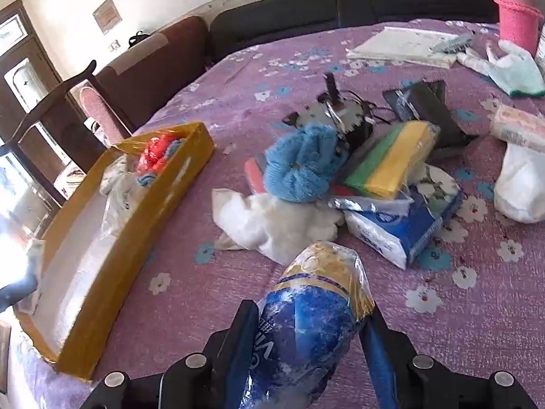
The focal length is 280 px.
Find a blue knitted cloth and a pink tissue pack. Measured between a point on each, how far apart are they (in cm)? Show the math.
Blue knitted cloth: at (302, 165), depth ~ 17.4 cm
Pink tissue pack: at (529, 135), depth ~ 18.1 cm
Difference in the image plane ~ 20.6 cm
Depth difference = 18.1 - 17.4 = 0.7 cm
Straight-line distance = sqrt(difference in the image plane**2 + depth difference**2) = sqrt(20.6**2 + 0.7**2) = 20.6 cm
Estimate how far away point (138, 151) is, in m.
0.378
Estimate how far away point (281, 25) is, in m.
1.244
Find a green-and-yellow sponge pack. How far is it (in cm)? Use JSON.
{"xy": [391, 160], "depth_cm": 17.5}
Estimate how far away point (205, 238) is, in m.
0.241
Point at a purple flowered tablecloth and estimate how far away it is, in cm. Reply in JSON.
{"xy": [518, 330], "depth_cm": 12.6}
